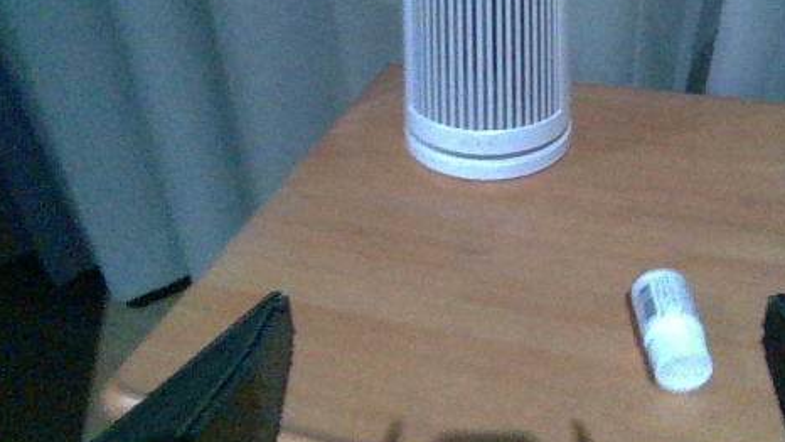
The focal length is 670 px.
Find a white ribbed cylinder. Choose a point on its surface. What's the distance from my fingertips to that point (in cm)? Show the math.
Where the fingertips would meet: at (523, 320), depth ≈ 10.0 cm
White ribbed cylinder: at (485, 21), depth ≈ 41.9 cm
Ahead = object depth − fingertip depth = 41.9 − 10.0 = 31.9 cm
Right of the fingertips ≈ 0.2 cm
Down from the fingertips ≈ -11.5 cm
Distance = √(ahead² + right² + down²) = √(31.9² + 0.2² + (-11.5)²) = 33.9 cm
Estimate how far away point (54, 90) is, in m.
0.810
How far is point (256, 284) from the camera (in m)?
0.390
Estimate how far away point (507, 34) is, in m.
0.424
